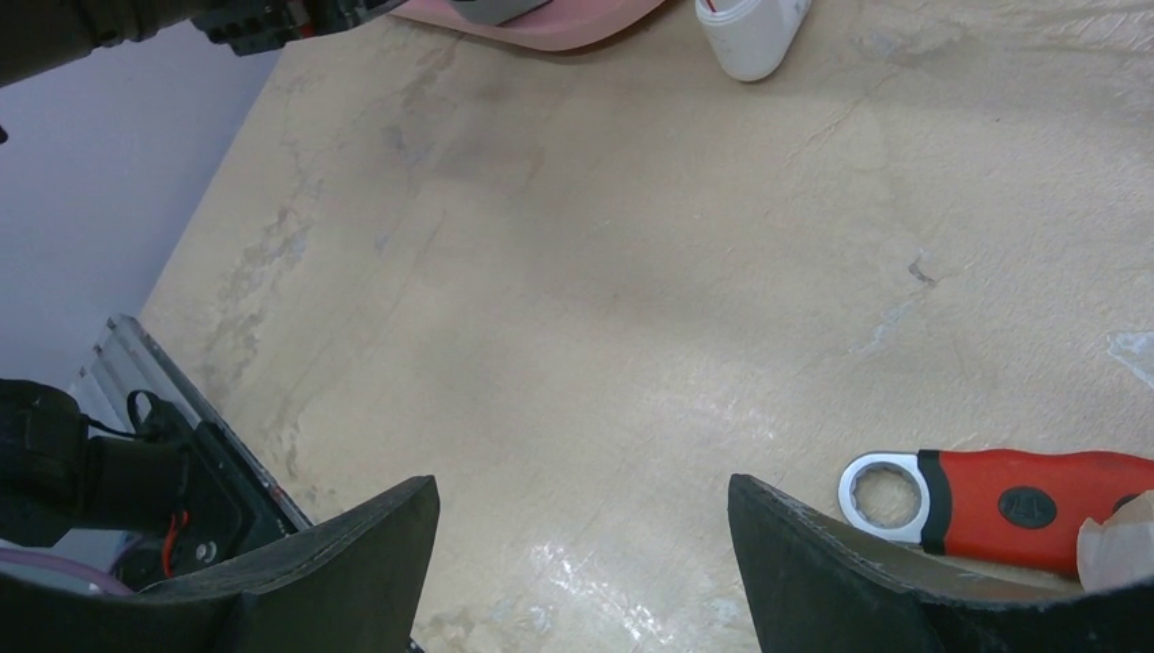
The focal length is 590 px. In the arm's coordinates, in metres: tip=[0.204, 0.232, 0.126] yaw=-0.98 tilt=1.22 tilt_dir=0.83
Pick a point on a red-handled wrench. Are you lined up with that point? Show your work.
Red-handled wrench: at (1007, 504)
Where the gripper would land, going straight down: (735, 520)
Gap right in the picture: about 0.092 m
Gap up in the picture: about -0.004 m
Picture right, in the arm's axes = (cos(yaw), sin(yaw)) = (cos(-0.98), sin(-0.98)) = (0.557, -0.830)
Picture up, in the arm's axes = (-sin(yaw), cos(yaw)) = (0.830, 0.557)
Move = gap right * picture right + gap up * picture up = 0.092 * (0.557, -0.830) + (-0.004) * (0.830, 0.557) = (0.048, -0.079) m
New position = tip + move = (0.204, 0.232) + (0.048, -0.079) = (0.252, 0.153) m
Distance to move = sqrt(0.048^2 + (-0.079)^2) = 0.092 m
Lined up (within 0.02 m)? 0.092 >= 0.02, so no
